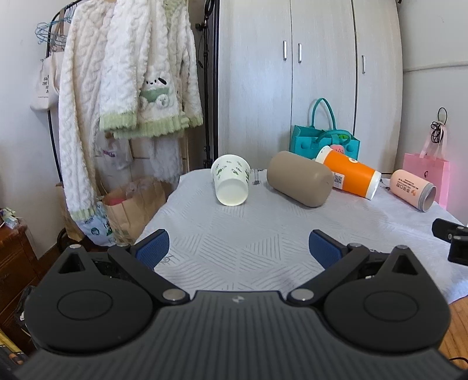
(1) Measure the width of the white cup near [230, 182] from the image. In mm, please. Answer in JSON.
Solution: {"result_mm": 64}
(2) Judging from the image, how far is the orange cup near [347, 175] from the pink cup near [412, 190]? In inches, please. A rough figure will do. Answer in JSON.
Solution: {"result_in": 6}
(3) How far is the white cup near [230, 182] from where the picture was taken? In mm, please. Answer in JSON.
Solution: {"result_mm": 345}
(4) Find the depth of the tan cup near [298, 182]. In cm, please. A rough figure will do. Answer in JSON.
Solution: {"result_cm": 35}
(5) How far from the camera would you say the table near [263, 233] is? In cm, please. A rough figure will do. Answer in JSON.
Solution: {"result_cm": 29}
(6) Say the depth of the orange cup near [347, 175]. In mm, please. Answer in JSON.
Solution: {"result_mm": 391}
